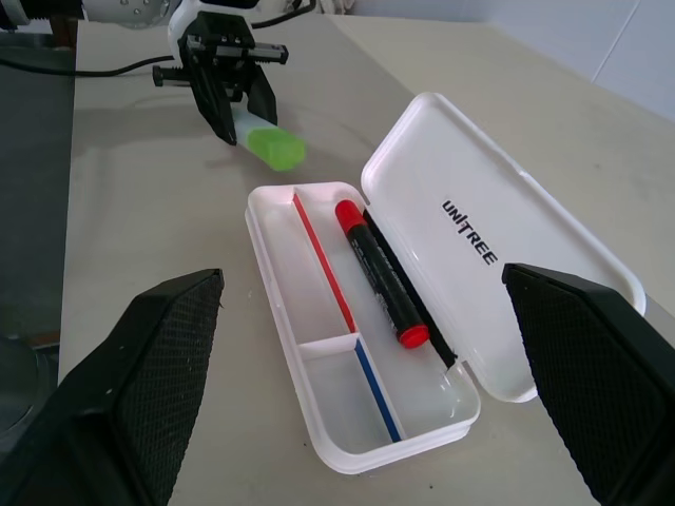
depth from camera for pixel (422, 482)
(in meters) Depth: 0.20 m.
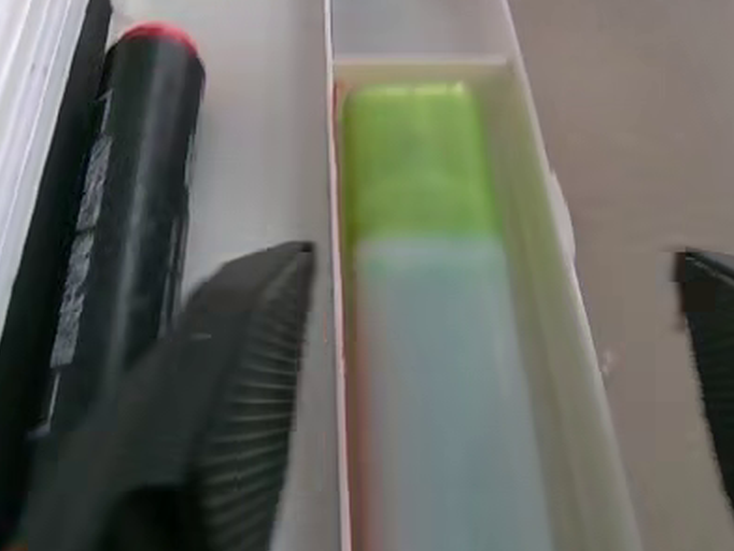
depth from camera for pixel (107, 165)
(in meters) Depth: 0.13 m.
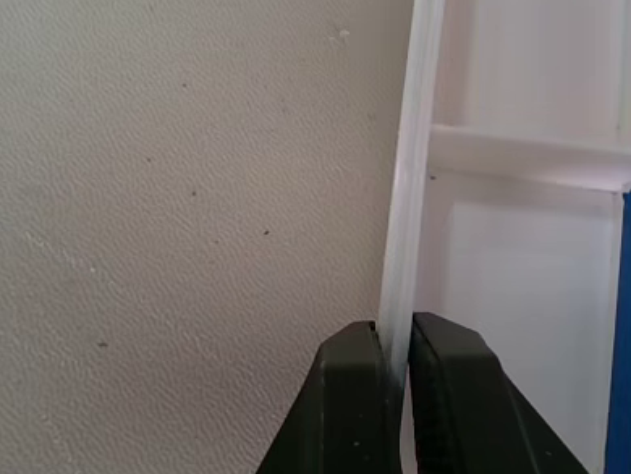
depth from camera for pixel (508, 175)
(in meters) Depth: 0.12 m.
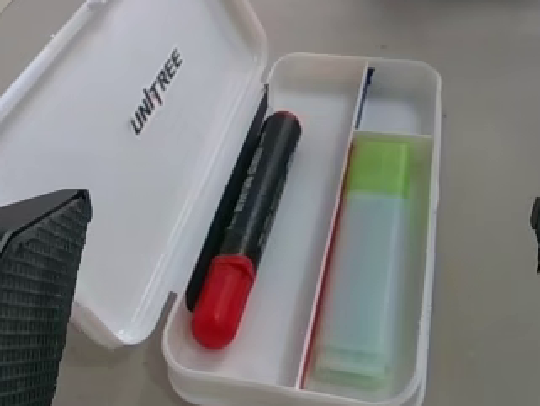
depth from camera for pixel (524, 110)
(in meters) Depth: 0.33 m.
